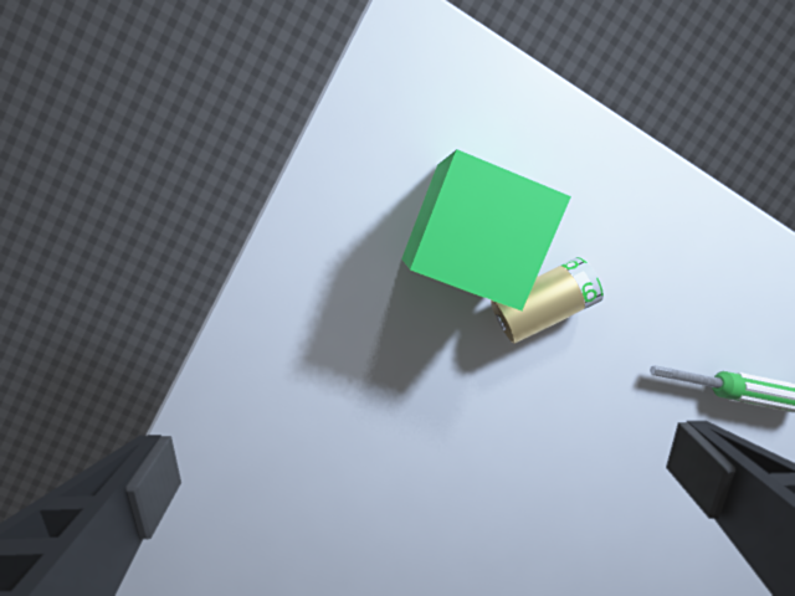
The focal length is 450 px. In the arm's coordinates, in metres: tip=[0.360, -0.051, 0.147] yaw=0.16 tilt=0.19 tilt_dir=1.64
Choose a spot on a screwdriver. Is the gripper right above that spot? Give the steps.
Screwdriver: at (738, 388)
Going straight down, the gripper lands at: (392, 307)
Gap right in the picture ≈ 0.189 m
Gap up in the picture ≈ -0.046 m
Picture right, in the arm's axes = (cos(yaw), sin(yaw)) = (cos(0.16), sin(0.16)) = (0.987, 0.159)
Picture up, in the arm's axes = (-sin(yaw), cos(yaw)) = (-0.159, 0.987)
Move = gap right * picture right + gap up * picture up = 0.189 * (0.987, 0.159) + (-0.046) * (-0.159, 0.987) = (0.194, -0.015) m
New position = tip + move = (0.360, -0.051) + (0.194, -0.015) = (0.554, -0.066) m
Distance to move = sqrt(0.194^2 + (-0.015)^2) = 0.195 m
Lined up (within 0.02 m)? 0.195 >= 0.02, so no
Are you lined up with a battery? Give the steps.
Battery: at (552, 299)
Going straight down, the gripper lands at: (392, 307)
Gap right in the picture ≈ 0.077 m
Gap up in the picture ≈ 0.008 m
Picture right, in the arm's axes = (cos(yaw), sin(yaw)) = (cos(0.16), sin(0.16)) = (0.987, 0.159)
Picture up, in the arm's axes = (-sin(yaw), cos(yaw)) = (-0.159, 0.987)
Move = gap right * picture right + gap up * picture up = 0.077 * (0.987, 0.159) + 0.008 * (-0.159, 0.987) = (0.075, 0.020) m
New position = tip + move = (0.360, -0.051) + (0.075, 0.020) = (0.435, -0.031) m
Distance to move = sqrt(0.075^2 + 0.020^2) = 0.078 m
Lined up (within 0.02 m)? 0.078 >= 0.02, so no
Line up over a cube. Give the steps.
Cube: at (485, 229)
Going straight down, the gripper lands at: (392, 307)
Gap right in the picture ≈ 0.036 m
Gap up in the picture ≈ 0.043 m
Picture right, in the arm's axes = (cos(yaw), sin(yaw)) = (cos(0.16), sin(0.16)) = (0.987, 0.159)
Picture up, in the arm's axes = (-sin(yaw), cos(yaw)) = (-0.159, 0.987)
Move = gap right * picture right + gap up * picture up = 0.036 * (0.987, 0.159) + 0.043 * (-0.159, 0.987) = (0.029, 0.048) m
New position = tip + move = (0.360, -0.051) + (0.029, 0.048) = (0.389, -0.003) m
Distance to move = sqrt(0.029^2 + 0.048^2) = 0.056 m
Lined up already (within 0.02 m)? 0.056 >= 0.02, so no
